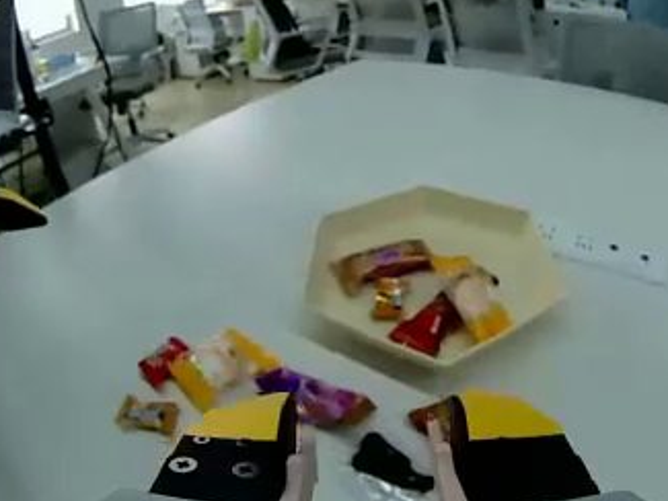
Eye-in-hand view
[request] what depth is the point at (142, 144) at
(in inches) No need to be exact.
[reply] Approximately 106 inches
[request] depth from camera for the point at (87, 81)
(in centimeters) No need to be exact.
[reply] Approximately 174 centimeters
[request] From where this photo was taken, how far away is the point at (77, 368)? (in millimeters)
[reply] Approximately 312 millimeters
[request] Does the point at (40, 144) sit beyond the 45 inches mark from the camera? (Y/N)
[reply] N
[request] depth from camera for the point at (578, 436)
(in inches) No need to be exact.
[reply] Approximately 9 inches
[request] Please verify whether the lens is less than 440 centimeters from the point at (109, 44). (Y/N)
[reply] Y
